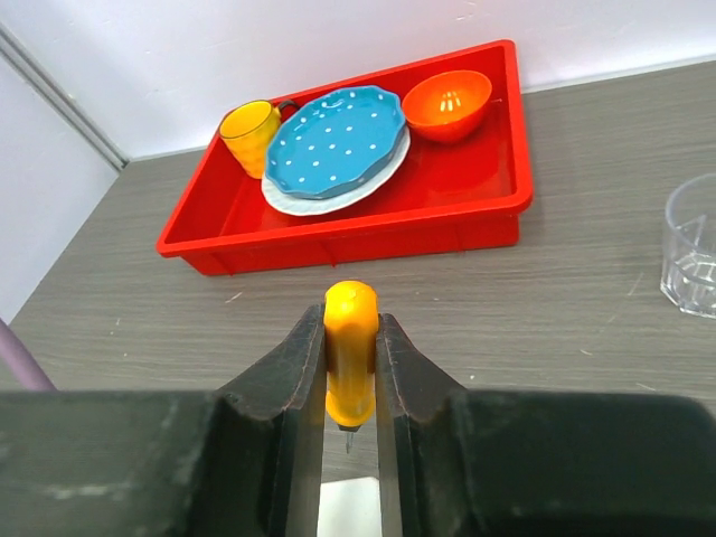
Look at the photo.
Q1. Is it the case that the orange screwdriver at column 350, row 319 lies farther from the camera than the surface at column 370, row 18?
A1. nope

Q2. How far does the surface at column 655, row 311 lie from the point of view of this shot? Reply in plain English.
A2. I'd estimate 36.1 centimetres.

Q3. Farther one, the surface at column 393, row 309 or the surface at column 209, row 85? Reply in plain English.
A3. The surface at column 209, row 85.

